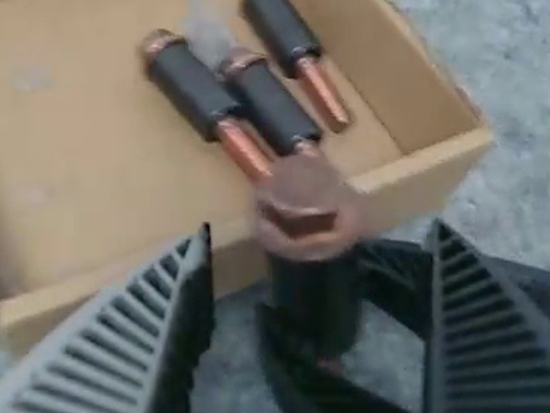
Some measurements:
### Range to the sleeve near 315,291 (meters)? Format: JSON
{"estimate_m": 0.121}

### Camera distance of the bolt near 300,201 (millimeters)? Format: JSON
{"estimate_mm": 114}

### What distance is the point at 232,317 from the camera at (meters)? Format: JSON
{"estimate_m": 0.203}

